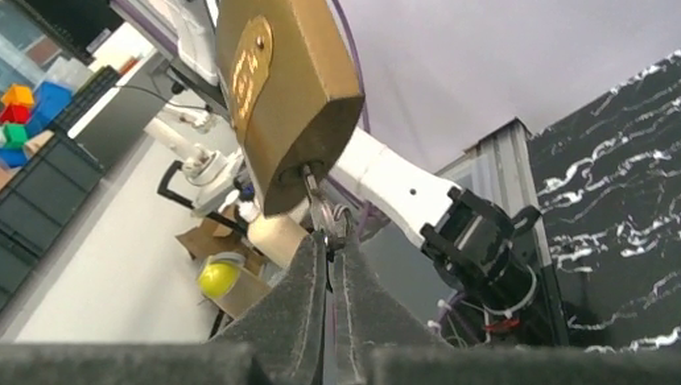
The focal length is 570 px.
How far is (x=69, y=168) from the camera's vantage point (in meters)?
2.575

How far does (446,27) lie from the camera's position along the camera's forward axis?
776mm

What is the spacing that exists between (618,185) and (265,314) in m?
0.627

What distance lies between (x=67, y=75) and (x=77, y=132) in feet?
7.438

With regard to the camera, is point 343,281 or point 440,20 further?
point 440,20

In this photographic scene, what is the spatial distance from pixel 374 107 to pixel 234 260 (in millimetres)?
313

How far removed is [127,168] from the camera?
112.23 inches

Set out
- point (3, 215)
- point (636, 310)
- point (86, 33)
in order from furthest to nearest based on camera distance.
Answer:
point (3, 215), point (86, 33), point (636, 310)

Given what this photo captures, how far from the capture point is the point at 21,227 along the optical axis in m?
2.276

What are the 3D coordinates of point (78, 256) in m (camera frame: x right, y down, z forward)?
(-1.108, 0.269, 2.416)

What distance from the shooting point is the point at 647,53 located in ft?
2.401

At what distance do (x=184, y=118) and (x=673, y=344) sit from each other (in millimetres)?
1230

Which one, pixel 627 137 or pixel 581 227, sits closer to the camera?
pixel 581 227

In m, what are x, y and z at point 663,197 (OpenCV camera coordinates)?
(0.327, 0.004, 0.577)

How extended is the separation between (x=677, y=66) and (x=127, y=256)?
2.408 m

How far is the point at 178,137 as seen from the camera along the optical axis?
1.489 metres

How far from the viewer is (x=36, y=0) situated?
885 millimetres

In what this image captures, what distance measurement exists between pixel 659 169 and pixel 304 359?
634mm

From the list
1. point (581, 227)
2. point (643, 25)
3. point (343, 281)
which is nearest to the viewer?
point (343, 281)

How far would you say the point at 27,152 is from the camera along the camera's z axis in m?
2.516

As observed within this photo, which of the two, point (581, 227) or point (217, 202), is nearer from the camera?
point (581, 227)

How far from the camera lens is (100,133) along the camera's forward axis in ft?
3.312

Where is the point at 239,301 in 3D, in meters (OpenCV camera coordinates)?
(-0.152, 0.163, 0.864)
